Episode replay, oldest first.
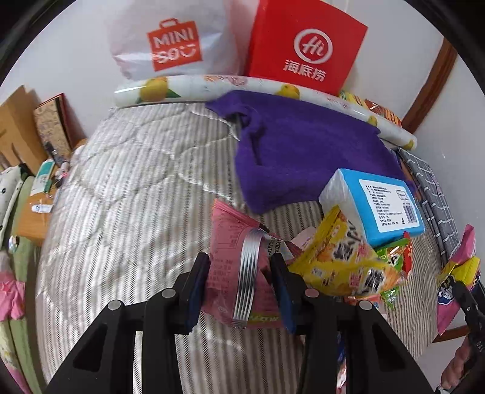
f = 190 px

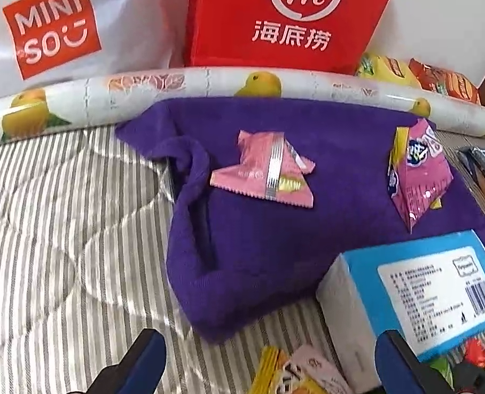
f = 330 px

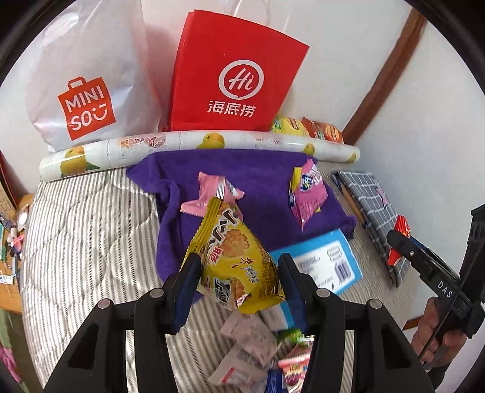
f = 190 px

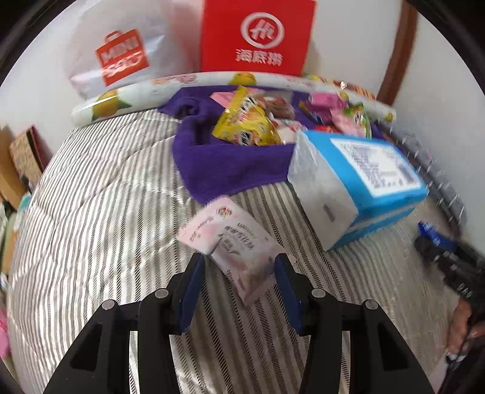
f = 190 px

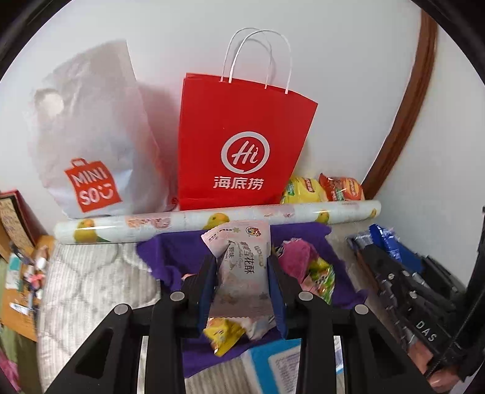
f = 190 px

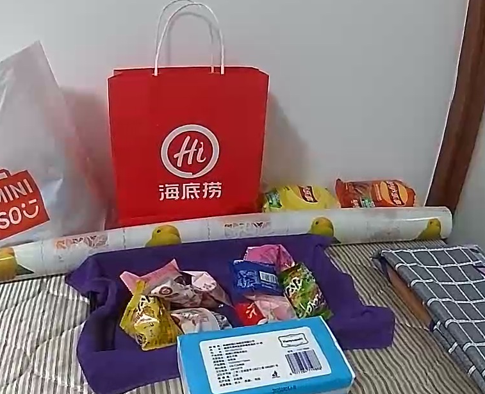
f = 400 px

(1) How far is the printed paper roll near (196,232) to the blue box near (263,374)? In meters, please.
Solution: 0.283
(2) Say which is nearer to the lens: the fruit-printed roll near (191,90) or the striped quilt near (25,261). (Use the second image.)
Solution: striped quilt
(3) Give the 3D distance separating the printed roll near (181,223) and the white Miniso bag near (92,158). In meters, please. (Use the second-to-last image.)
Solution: 0.183
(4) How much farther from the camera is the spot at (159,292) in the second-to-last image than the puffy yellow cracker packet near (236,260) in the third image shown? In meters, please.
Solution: 0.149
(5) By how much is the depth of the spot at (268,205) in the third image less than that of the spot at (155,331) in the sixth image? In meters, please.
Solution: 0.065
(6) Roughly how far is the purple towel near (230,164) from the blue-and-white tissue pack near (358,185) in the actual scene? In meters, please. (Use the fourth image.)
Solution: 0.098
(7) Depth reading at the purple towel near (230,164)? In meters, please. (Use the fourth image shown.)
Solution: 0.147
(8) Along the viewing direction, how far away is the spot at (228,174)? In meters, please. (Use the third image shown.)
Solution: 0.337
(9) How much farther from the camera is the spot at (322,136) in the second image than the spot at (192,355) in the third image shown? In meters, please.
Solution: 0.214
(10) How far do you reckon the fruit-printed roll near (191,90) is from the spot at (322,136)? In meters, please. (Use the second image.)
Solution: 0.158
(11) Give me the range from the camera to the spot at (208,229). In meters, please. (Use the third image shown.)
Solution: 0.120
